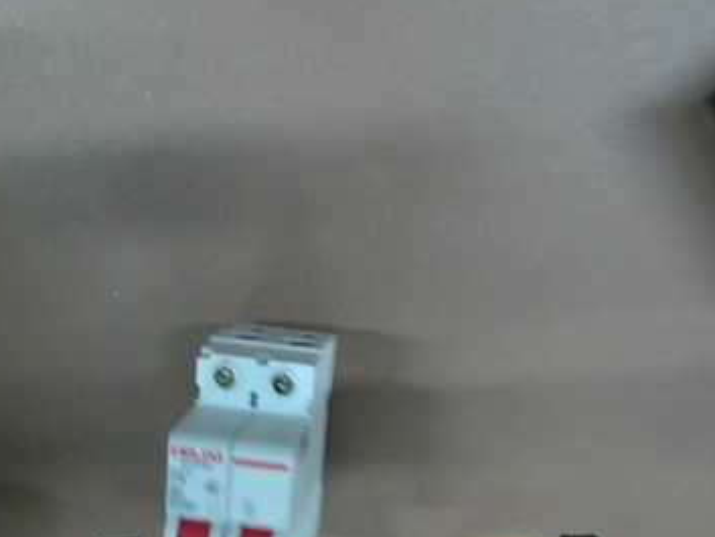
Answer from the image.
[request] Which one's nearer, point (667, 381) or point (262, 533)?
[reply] point (262, 533)
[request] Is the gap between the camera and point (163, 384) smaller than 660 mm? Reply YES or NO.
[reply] YES.
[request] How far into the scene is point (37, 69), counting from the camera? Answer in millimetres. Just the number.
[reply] 269
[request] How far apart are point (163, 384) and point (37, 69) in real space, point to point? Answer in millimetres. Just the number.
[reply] 116
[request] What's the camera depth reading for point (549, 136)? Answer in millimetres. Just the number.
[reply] 251
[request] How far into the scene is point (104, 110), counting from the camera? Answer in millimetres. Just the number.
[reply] 268
